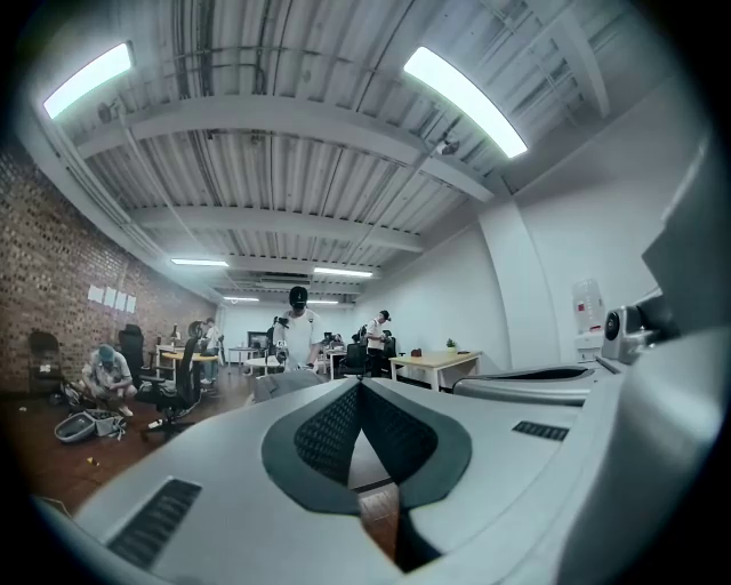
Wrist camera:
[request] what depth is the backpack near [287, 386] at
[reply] 0.59 m.
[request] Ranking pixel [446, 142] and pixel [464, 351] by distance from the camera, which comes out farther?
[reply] Pixel [464, 351] is the more distant one.
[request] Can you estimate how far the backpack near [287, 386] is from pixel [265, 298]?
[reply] 5.81 m or so.
